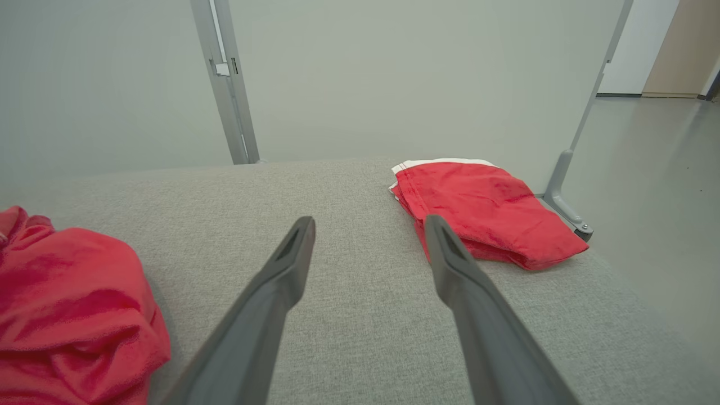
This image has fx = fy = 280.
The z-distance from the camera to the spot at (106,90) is 63.7 cm.
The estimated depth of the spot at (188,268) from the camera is 25.2 cm.
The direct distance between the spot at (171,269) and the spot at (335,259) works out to 15.0 cm.
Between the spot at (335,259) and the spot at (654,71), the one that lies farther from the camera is the spot at (654,71).
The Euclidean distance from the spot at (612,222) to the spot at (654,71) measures 245.9 cm.
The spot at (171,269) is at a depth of 24.9 cm.
